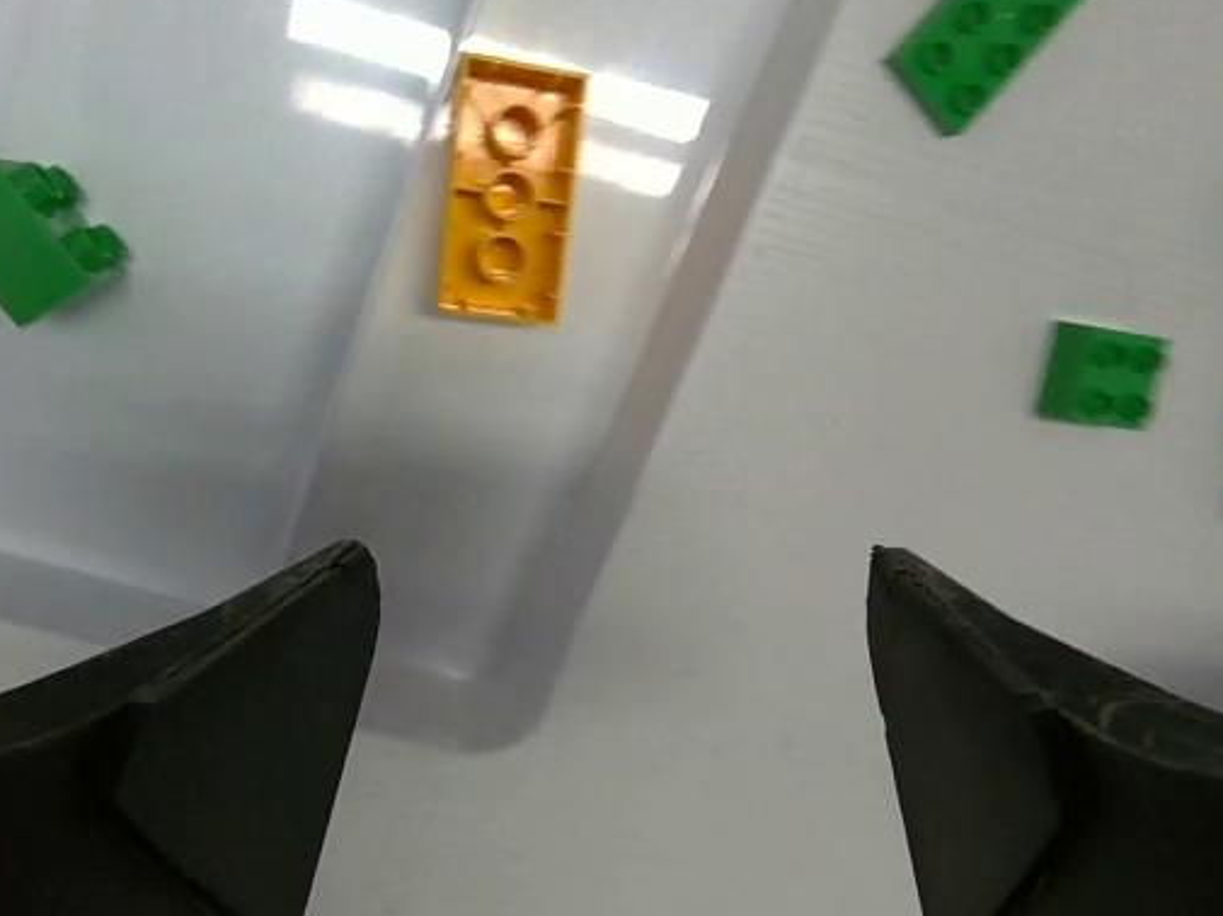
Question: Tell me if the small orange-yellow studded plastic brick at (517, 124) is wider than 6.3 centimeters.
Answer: no

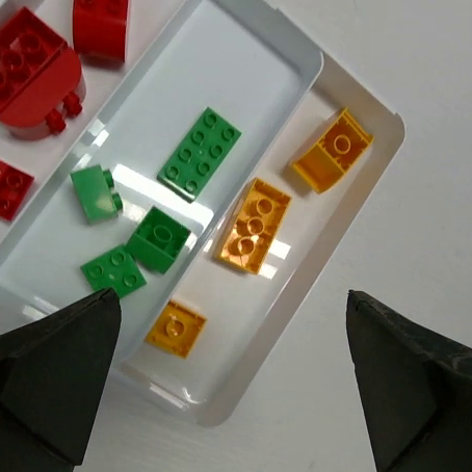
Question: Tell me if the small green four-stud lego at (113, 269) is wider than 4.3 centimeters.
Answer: no

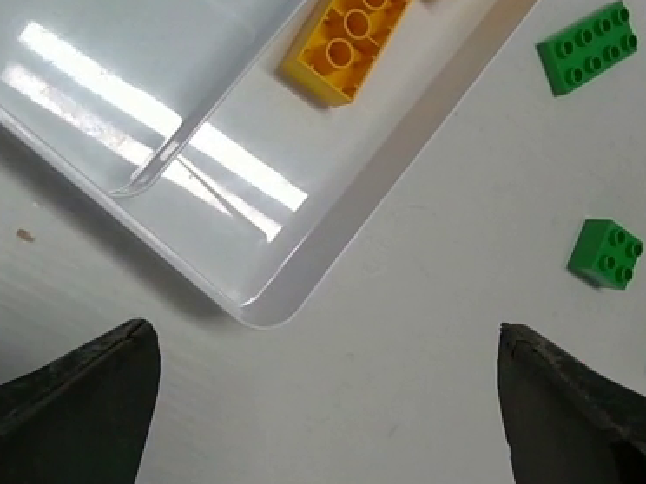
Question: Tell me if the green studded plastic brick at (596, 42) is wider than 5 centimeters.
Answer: no

